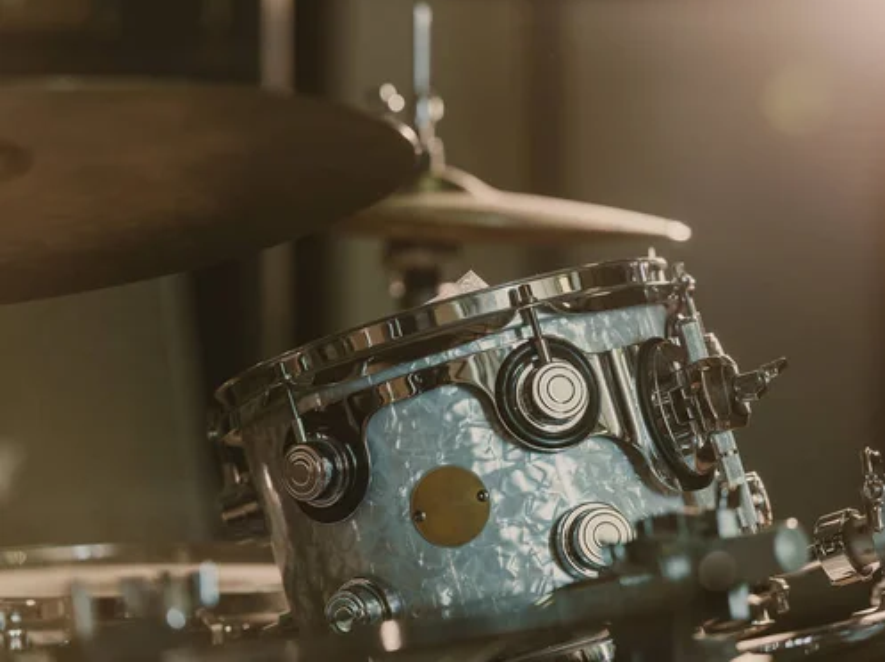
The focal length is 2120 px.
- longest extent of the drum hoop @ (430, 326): 0.8 feet
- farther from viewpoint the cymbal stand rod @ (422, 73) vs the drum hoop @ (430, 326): the cymbal stand rod
